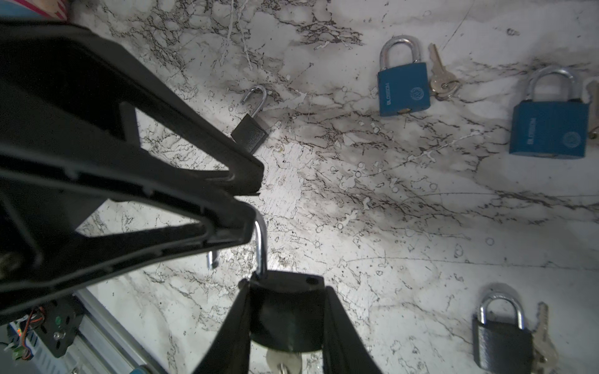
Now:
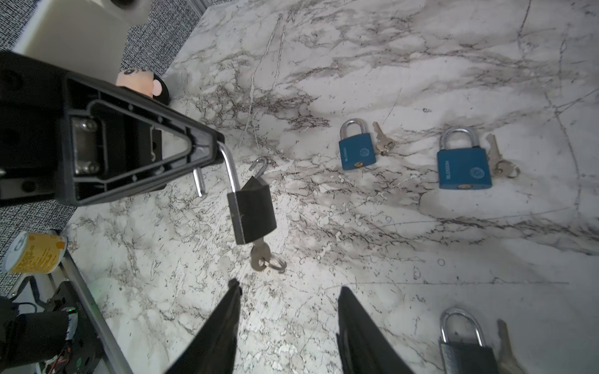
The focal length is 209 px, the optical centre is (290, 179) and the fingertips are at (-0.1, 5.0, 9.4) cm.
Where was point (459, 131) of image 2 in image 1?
[559, 74]
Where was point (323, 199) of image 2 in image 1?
[349, 154]
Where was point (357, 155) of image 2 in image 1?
[406, 98]
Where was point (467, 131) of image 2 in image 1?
[570, 74]
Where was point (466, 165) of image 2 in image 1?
[559, 127]
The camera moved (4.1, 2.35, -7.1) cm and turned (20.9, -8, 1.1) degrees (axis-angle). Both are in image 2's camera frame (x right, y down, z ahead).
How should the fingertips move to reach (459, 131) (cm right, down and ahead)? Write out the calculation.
In image 1: (559, 74)
Lens distortion: small
Without the rotation = (559, 74) rotated by (-20.9, 8, -1.1) degrees = (607, 141)
Parallax in x = 607 − 459 = 148 px
Pixels from centre = 607 − 290 = 317 px
Depth = (focal length × move right − pixels from centre × move ahead) / parallax = (209 × 4.1 − 317 × (-7.1)) / 148 = (856.9 − (-2250.7)) / 148 = 3107.6 / 148 = 21.0 cm
Right of the camera ≈ 17.0 cm
Down from the camera ≈ -4.5 cm
Offset = (right, down, depth) − fingertips = (17.0, -4.5, 21.0) − (-0.1, 5.0, 9.4) = (17.1, -9.5, 11.6) cm
Between the fingers? no
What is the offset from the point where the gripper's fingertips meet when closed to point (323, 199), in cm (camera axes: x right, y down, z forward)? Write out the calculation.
In image 1: (349, 154)
Lens distortion: small
Without the rotation = (349, 154) rotated by (-20.9, 8, -1.1) degrees = (384, 231)
Parallax in x = 384 − 323 = 61 px
Pixels from centre = 384 − 290 = 94 px
Depth = (focal length × move right − pixels from centre × move ahead) / parallax = (209 × 4.1 − 94 × (-7.1)) / 61 = (856.9 − (-667.4)) / 61 = 1524.3 / 61 = 25.0 cm
Right of the camera ≈ 3.9 cm
Down from the camera ≈ 2.2 cm
Offset = (right, down, depth) − fingertips = (3.9, 2.2, 25.0) − (-0.1, 5.0, 9.4) = (4.0, -2.8, 15.6) cm
Between the fingers? no
